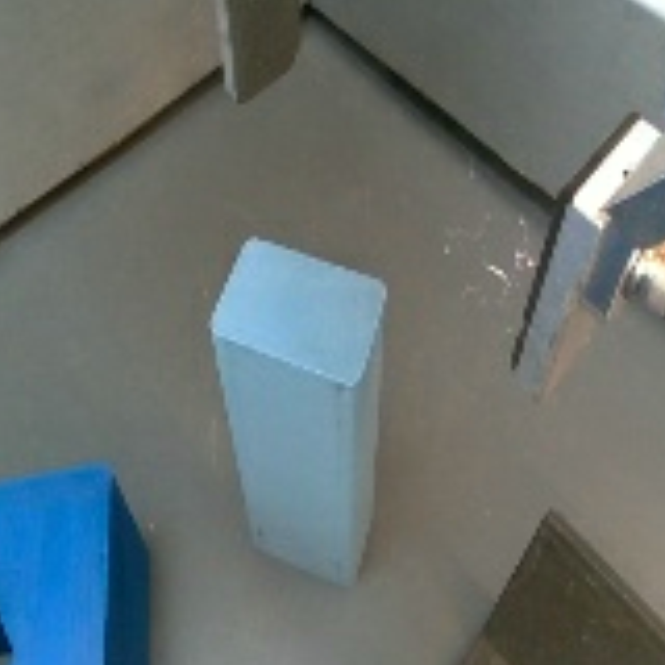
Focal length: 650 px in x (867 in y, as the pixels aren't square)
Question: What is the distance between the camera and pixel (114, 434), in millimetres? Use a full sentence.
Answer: The z-distance from the camera to pixel (114, 434) is 266 millimetres.

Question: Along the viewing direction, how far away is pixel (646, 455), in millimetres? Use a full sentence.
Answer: Pixel (646, 455) has a depth from the camera of 259 millimetres.

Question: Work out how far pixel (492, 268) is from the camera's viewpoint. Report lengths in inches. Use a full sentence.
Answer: Pixel (492, 268) appears at a camera distance of 12.0 inches.

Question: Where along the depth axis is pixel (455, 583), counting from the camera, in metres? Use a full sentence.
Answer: Pixel (455, 583) is at a depth of 0.237 metres.

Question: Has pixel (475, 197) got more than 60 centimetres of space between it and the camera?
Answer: No.

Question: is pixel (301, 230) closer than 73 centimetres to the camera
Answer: Yes.

